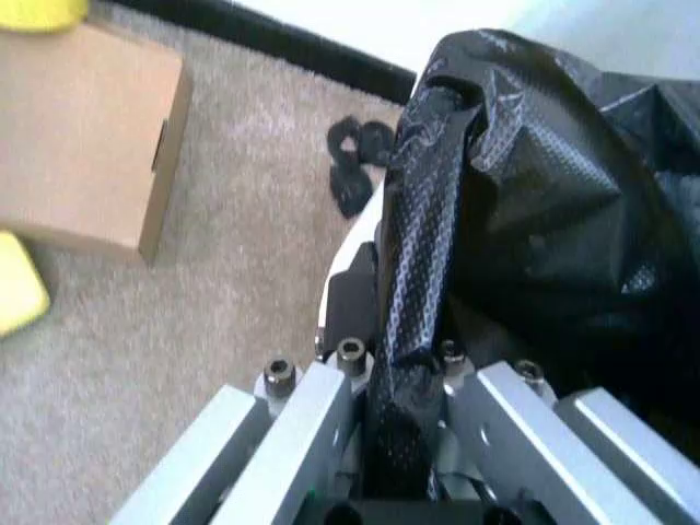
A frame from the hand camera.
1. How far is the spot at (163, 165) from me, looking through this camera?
15.5 inches
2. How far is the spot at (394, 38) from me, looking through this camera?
19.0 inches
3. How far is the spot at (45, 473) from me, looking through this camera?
12.9 inches
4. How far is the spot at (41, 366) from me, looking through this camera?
13.6 inches
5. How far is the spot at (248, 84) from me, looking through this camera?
19.5 inches
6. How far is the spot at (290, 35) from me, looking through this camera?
19.1 inches
